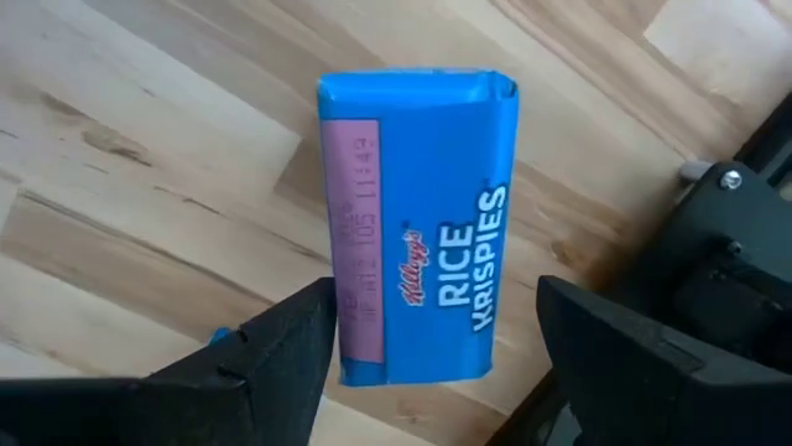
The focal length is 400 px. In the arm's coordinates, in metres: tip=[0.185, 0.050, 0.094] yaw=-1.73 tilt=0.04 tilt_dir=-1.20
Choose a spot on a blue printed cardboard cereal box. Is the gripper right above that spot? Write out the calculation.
Blue printed cardboard cereal box: at (415, 223)
Spot straight below the gripper: (441, 292)
Offset right in the picture ~ -0.009 m
Offset up in the picture ~ 0.026 m
Picture right, in the arm's axes = (cos(yaw), sin(yaw)) = (cos(-1.73), sin(-1.73)) = (-0.159, -0.987)
Picture up, in the arm's axes = (-sin(yaw), cos(yaw)) = (0.987, -0.159)
Move = offset right * picture right + offset up * picture up = -0.009 * (-0.159, -0.987) + 0.026 * (0.987, -0.159) = (0.027, 0.005) m
New position = tip + move = (0.185, 0.050) + (0.027, 0.005) = (0.212, 0.055) m
Distance to move = sqrt(0.027**2 + 0.005**2) = 0.027 m
Lined up (within 0.02 m)? 0.027 >= 0.02, so no
